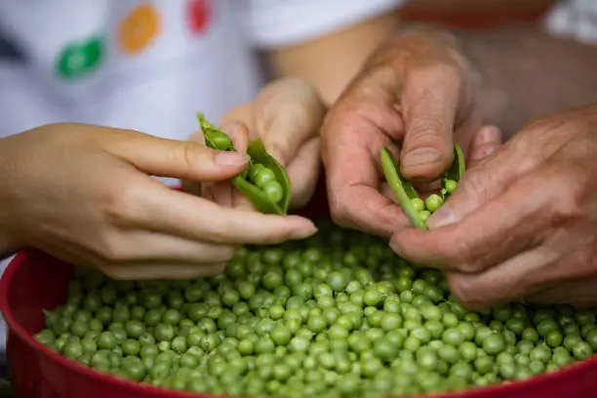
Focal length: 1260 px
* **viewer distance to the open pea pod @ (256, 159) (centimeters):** 58
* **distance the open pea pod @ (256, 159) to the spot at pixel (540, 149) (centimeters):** 13
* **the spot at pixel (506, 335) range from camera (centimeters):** 55
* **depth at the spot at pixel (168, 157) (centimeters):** 54
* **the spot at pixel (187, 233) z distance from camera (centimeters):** 53
